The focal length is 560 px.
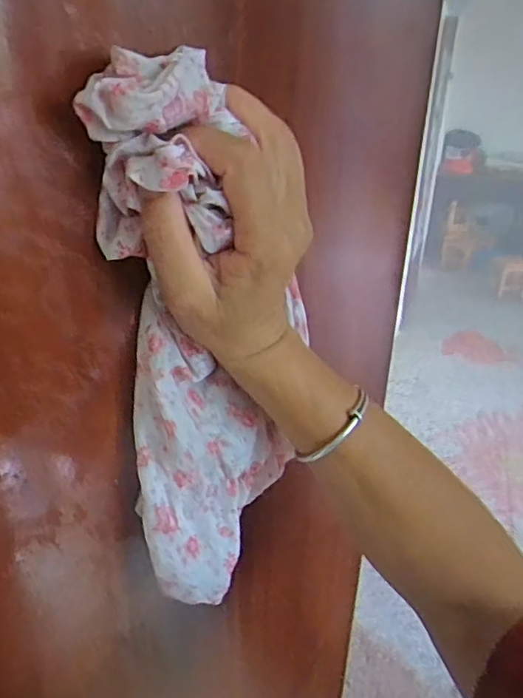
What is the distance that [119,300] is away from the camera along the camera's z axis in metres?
0.31

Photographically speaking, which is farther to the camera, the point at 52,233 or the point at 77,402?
the point at 77,402

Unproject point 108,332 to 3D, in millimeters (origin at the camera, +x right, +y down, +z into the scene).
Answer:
(-85, -9, 310)

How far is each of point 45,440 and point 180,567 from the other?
124 mm

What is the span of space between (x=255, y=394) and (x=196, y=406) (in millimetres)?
38

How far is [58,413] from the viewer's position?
0.30 meters

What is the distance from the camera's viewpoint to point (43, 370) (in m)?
0.29

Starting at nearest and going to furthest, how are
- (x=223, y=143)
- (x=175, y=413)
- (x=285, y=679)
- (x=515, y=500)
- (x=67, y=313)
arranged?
(x=223, y=143) → (x=67, y=313) → (x=175, y=413) → (x=285, y=679) → (x=515, y=500)

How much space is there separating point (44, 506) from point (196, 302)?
149mm

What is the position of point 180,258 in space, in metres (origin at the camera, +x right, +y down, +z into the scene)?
(-0.039, -0.043, 0.267)

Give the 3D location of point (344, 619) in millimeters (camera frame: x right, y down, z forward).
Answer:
(161, 523, 1077)

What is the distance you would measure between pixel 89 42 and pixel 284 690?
3.999 feet

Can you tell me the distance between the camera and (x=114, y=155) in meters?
0.26

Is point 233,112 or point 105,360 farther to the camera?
point 105,360

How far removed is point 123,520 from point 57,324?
5.92 inches

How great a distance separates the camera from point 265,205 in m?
0.27

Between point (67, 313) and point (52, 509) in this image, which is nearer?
point (67, 313)

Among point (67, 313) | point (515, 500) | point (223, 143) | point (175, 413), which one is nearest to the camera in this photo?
point (223, 143)

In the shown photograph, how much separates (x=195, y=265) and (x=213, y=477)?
0.15 meters

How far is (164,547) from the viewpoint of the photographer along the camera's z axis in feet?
1.15

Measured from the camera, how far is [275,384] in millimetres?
319

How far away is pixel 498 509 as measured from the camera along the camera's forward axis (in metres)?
2.58

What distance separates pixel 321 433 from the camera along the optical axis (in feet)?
1.09
